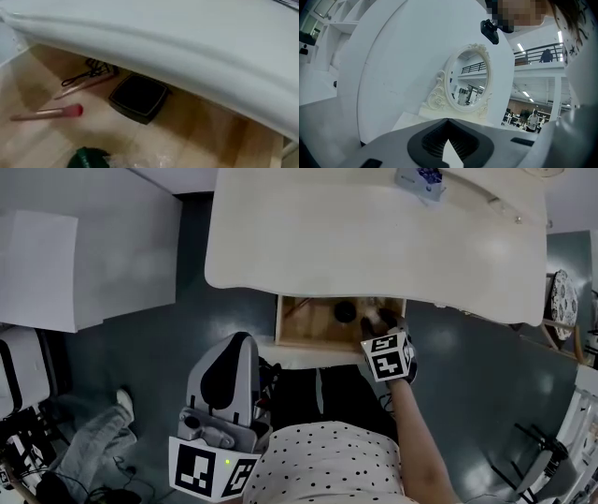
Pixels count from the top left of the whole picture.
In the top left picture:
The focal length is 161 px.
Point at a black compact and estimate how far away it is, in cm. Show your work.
Pixel: (138, 100)
Endpoints: (116, 86), (160, 108)
Span in pixels = sqrt((160 - 116)^2 + (108 - 86)^2) = 49 px
Real span ≈ 6.9 cm
Depth = focal length * real span / span in pixels = 161 * 6.9 / 49 = 22.7 cm
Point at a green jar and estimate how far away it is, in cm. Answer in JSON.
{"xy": [89, 167], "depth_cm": 14.7}
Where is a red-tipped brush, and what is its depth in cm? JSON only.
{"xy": [46, 112], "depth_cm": 21.2}
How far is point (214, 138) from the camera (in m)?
0.184
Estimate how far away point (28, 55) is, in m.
0.201
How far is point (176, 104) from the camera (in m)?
0.222
